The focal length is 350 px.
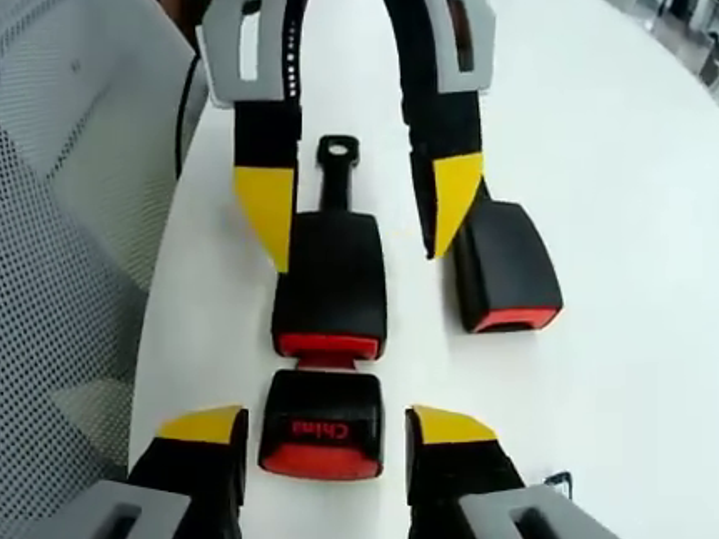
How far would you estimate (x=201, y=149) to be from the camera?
23.8 centimetres

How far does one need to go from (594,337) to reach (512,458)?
97 millimetres

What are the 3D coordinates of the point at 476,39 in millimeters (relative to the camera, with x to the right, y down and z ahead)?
(46, -82, 105)

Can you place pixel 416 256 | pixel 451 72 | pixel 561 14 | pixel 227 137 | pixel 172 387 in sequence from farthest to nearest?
pixel 561 14, pixel 227 137, pixel 416 256, pixel 172 387, pixel 451 72

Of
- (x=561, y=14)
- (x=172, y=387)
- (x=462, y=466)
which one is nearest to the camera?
(x=462, y=466)

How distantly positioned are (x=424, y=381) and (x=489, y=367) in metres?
0.039

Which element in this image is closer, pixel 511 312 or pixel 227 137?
pixel 511 312

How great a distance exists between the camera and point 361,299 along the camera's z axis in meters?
0.160

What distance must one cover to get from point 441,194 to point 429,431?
89 mm

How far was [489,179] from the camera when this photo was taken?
9.77 inches

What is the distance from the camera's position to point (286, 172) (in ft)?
0.392

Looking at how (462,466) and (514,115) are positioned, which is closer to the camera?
(462,466)

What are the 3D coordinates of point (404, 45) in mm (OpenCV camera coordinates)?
(20, -85, 117)

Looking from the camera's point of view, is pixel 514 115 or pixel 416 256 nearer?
pixel 416 256

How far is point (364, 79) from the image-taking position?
298 millimetres

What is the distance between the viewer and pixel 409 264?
0.208 metres

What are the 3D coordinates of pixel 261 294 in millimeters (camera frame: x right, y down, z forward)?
(-54, 14, 190)

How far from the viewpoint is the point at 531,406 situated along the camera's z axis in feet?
0.572

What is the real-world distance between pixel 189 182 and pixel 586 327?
289 mm

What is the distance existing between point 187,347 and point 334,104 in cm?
22.1

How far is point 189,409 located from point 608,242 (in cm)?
30.9

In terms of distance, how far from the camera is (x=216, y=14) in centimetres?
8.5

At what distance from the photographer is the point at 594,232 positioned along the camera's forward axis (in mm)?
237
